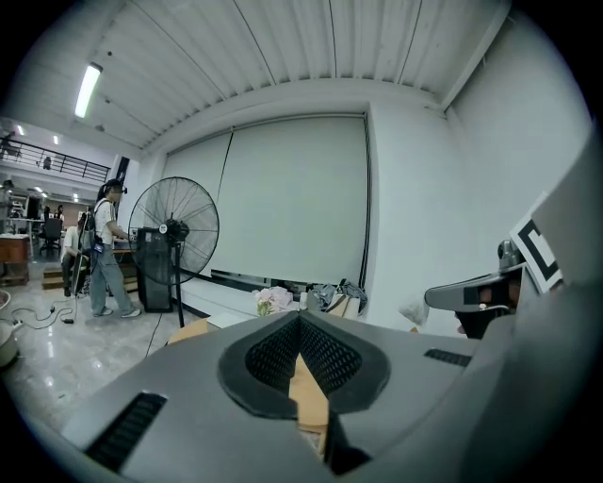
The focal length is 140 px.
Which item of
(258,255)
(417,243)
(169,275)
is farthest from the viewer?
(258,255)

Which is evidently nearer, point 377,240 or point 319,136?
point 377,240

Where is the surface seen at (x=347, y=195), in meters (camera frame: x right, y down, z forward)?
(0.476, -0.479, 1.335)

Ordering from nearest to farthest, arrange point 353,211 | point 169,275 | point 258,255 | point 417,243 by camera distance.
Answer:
1. point 169,275
2. point 417,243
3. point 353,211
4. point 258,255

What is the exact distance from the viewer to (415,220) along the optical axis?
0.991 meters

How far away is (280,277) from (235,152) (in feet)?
5.546

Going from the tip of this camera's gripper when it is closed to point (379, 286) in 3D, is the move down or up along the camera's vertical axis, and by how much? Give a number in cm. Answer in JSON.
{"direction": "down", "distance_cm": 29.6}

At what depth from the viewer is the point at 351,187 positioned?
52.12 inches

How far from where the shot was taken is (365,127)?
1.272 meters

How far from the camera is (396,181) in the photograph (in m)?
1.024

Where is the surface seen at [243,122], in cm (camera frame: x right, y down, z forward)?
(-76.4, -167.0, 152.3)

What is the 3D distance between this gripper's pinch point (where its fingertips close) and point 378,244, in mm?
1139

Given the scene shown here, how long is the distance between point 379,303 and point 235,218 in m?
1.710

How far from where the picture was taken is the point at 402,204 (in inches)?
39.98

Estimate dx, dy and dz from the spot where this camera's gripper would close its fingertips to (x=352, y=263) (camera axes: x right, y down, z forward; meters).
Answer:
(0.515, 0.141, 1.223)

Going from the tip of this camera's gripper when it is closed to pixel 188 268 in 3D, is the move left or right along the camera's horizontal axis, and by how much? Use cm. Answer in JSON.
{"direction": "left", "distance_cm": 83.4}

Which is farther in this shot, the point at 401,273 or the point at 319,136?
the point at 319,136

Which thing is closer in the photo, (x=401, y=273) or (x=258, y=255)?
(x=401, y=273)

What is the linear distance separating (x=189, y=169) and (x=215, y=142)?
1.933 ft

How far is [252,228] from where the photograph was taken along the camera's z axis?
152.4 centimetres

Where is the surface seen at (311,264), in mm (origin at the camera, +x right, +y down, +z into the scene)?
(120, 209, 1409)

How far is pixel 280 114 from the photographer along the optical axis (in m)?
1.416

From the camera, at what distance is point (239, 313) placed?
52.23 inches

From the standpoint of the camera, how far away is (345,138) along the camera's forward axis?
132.1 centimetres

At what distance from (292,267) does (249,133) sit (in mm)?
1809

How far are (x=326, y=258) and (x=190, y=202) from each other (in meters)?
1.257

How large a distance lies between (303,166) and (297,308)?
147.3 centimetres
